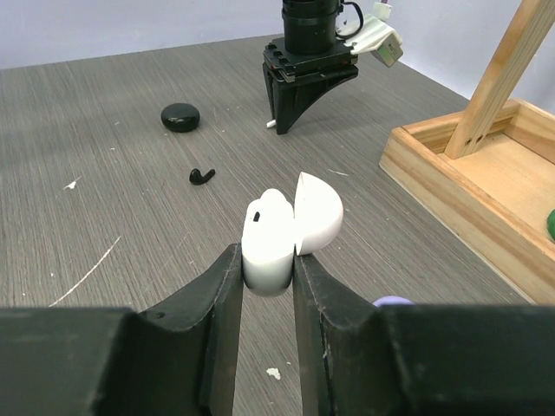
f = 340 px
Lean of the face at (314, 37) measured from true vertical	4°
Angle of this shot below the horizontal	45°
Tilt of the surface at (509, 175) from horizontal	1°
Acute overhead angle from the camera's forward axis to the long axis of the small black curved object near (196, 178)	47°
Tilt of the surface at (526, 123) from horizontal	86°
